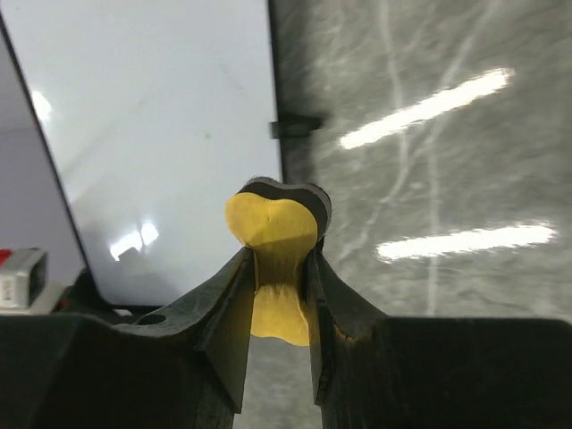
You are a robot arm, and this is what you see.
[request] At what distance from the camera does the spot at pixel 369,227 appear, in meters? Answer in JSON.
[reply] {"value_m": 0.283}
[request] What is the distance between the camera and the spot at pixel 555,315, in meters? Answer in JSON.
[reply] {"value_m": 0.211}
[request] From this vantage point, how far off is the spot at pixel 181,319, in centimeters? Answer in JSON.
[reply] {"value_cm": 7.5}
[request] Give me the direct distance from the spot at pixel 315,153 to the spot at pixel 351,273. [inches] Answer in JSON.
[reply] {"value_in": 4.3}
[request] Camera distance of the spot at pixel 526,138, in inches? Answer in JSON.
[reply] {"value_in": 7.5}
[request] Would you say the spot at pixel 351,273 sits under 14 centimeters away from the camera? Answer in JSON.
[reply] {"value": false}
